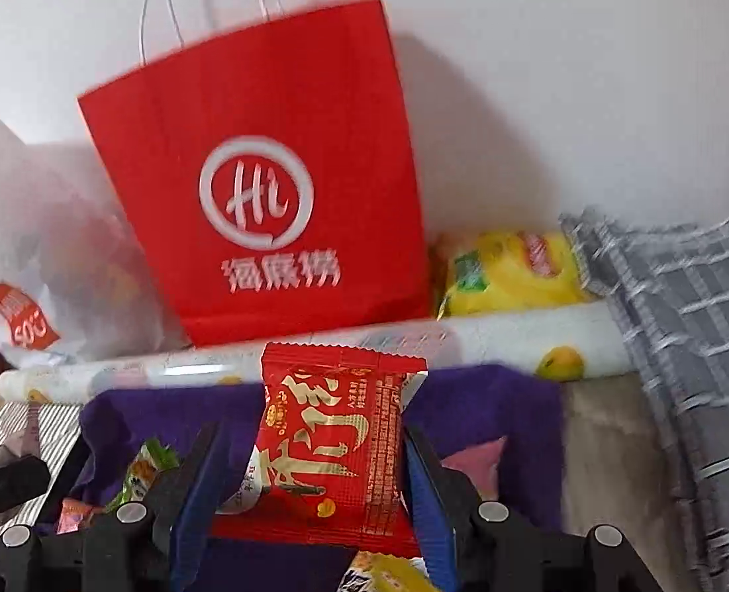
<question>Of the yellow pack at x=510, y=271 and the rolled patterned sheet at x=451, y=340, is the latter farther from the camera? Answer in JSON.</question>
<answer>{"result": false}</answer>
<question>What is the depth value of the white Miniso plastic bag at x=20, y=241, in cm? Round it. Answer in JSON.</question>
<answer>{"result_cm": 26}</answer>
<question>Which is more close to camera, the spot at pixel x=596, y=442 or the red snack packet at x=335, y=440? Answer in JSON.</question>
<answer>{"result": "red snack packet at x=335, y=440"}</answer>
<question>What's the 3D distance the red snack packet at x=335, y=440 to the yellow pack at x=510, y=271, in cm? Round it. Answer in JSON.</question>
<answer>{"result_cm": 28}</answer>
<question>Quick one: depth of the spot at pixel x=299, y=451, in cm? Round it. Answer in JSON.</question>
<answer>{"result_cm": 10}</answer>
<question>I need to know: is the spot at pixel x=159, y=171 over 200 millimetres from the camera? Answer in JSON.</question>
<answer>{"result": true}</answer>
